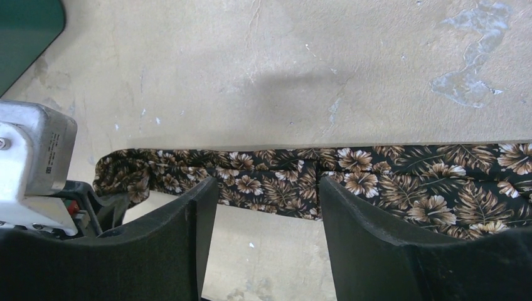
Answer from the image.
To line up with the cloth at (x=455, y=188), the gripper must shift right.
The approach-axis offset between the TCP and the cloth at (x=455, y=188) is 1 cm.
